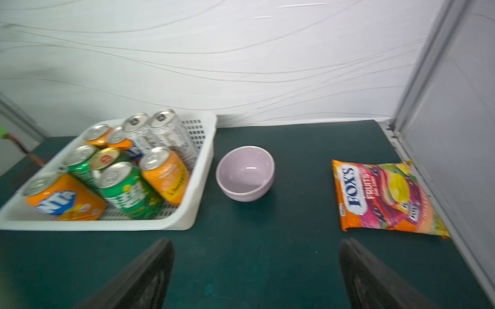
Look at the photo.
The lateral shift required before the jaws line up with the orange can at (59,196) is 35.2 centimetres to the left.
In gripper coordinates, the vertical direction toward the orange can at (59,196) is down.
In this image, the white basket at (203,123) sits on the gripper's left.
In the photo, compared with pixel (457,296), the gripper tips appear higher.
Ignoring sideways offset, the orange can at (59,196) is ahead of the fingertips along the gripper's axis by 18.1 centimetres.
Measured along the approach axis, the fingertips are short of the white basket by 36.0 centimetres.
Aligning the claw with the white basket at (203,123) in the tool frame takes 12.6 centimetres to the left and 5.1 centimetres down.
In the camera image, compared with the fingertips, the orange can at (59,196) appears higher.
